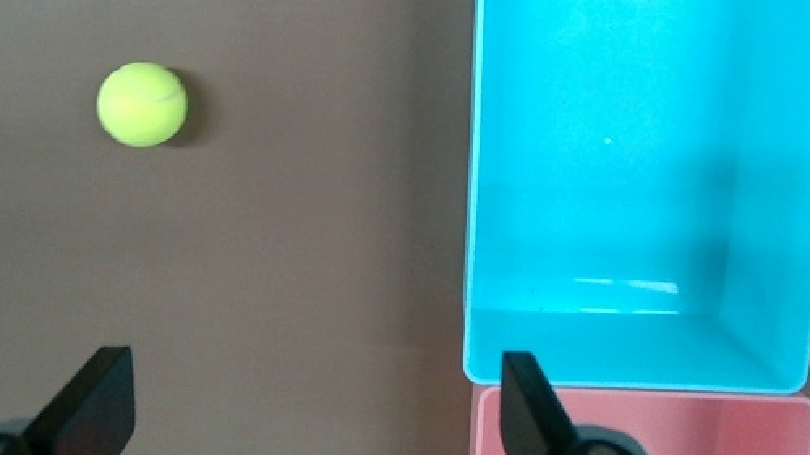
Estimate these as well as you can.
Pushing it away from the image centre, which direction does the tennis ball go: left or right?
left

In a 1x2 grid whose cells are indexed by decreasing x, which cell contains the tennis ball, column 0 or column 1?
column 1

